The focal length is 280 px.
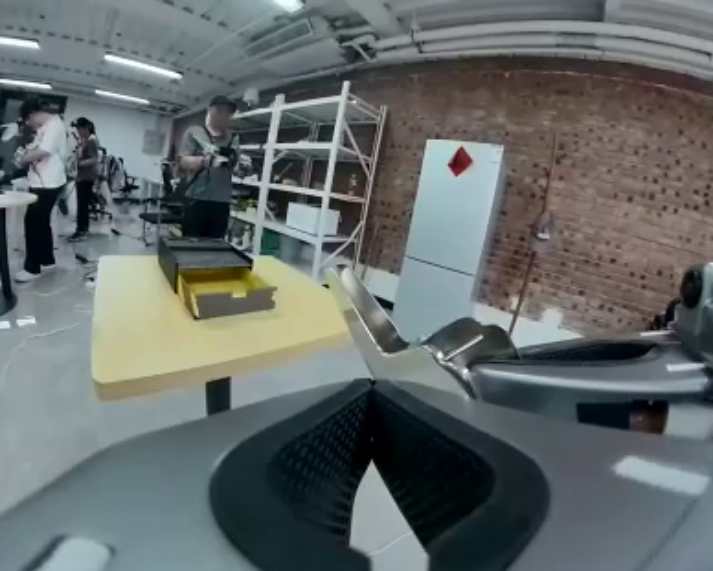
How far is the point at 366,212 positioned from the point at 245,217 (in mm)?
3477

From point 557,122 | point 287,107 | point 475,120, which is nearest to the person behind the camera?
point 557,122

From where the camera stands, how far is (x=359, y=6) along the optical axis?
3793 millimetres

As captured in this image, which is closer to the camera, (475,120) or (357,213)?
(475,120)

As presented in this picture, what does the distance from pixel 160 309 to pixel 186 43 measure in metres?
10.390

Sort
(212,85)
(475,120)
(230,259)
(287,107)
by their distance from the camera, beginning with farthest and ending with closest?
(212,85), (287,107), (475,120), (230,259)

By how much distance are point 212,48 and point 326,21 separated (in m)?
4.055

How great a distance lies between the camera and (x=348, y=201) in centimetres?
589.8

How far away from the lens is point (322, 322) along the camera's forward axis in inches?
55.25

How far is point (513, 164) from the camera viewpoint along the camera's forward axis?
426.2cm

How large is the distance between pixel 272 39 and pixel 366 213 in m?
5.144

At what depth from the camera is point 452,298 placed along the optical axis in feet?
13.185

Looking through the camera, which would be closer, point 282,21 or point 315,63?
point 282,21

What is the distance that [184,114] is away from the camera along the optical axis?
11.411 metres

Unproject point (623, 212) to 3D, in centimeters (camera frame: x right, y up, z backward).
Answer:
(433.9, 108.2, -326.1)

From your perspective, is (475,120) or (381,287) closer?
(475,120)

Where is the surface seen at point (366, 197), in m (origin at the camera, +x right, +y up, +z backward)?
(0.222, 2.019, -6.103)

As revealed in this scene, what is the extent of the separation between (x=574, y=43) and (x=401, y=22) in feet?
12.260

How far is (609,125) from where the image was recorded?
3.104 meters

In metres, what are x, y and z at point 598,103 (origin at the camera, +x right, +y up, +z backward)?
(4.132, 3.021, -3.118)

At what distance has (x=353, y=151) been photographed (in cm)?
531.9

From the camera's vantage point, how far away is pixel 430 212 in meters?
4.022

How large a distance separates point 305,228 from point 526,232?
4.330 metres
